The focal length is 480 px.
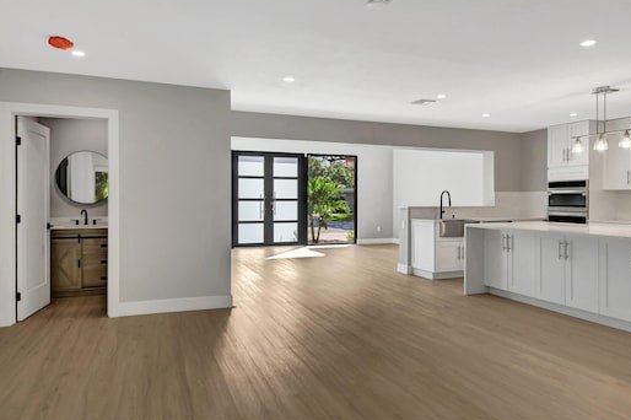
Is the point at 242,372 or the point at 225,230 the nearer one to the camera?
the point at 242,372

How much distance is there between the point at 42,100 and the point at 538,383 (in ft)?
16.0

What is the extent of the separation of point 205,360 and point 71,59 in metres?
2.88

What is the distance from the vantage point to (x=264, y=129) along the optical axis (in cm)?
693

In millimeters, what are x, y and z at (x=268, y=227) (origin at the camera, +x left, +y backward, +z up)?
(1175, -12117, -451)

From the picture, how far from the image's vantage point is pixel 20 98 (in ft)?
15.3

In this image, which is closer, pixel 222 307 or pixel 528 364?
pixel 528 364

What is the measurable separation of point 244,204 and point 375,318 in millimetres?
7675

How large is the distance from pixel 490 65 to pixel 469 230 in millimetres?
2037

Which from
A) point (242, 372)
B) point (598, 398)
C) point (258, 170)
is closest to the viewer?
point (598, 398)

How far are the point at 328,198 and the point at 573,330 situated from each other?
870 centimetres

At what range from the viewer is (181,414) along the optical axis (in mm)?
2618

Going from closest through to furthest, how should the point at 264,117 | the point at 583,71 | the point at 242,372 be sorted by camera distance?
the point at 242,372
the point at 583,71
the point at 264,117

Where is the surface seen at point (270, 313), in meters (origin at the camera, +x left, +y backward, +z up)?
(0.46, -5.00, -1.08)

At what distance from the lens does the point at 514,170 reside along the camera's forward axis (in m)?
8.60

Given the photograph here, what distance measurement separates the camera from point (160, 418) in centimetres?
258

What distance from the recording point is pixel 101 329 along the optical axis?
4.44 meters

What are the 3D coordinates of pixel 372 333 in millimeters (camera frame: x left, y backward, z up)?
(-502, -4183, -1083)

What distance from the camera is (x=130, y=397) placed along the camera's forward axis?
113 inches

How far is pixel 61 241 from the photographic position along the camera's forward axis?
19.1 ft

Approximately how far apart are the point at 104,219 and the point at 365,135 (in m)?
3.88

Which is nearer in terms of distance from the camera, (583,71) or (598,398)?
(598,398)

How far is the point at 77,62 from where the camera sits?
442cm
